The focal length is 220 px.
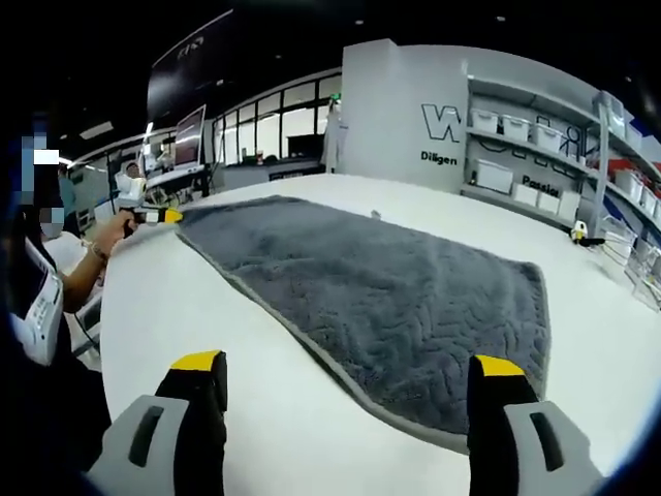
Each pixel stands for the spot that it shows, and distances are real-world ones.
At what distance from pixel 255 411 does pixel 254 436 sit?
0.02 m

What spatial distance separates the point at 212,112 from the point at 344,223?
23.989 ft

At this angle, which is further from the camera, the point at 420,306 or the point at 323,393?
the point at 420,306

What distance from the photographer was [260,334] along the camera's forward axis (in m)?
0.18

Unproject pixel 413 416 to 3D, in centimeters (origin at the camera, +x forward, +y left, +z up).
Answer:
(11.3, -4.9, -10.8)

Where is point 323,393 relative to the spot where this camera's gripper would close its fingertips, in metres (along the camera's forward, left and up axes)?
(0.009, 0.024, -0.043)

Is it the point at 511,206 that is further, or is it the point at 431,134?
the point at 431,134

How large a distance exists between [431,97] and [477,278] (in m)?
2.78

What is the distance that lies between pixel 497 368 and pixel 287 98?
5.19 m

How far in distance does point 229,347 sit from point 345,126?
300.8cm

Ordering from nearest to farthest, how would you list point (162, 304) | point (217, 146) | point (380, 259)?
point (162, 304), point (380, 259), point (217, 146)

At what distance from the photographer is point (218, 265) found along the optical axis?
11.02 inches

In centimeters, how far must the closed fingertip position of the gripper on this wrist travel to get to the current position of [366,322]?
6.8

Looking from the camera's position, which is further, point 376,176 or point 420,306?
point 376,176

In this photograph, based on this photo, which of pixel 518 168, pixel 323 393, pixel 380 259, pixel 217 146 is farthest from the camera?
pixel 217 146

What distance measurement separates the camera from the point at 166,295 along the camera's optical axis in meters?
0.22

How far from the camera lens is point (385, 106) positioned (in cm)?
230.5

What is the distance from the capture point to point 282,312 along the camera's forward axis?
0.20 m

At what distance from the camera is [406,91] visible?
2.08 metres

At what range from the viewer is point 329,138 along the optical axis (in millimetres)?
2499

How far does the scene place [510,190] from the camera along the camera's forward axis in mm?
1645

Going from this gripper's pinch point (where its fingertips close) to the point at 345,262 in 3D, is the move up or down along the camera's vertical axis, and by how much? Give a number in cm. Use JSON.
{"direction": "up", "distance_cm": 4.9}

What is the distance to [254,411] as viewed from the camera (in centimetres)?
11.6

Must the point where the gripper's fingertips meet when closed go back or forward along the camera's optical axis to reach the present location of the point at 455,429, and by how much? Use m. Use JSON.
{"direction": "back", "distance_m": 0.029}

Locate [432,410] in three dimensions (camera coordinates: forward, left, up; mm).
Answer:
(115, -63, -106)

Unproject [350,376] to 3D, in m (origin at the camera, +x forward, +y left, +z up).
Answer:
(0.146, -0.007, -0.088)

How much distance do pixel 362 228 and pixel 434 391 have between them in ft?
1.05
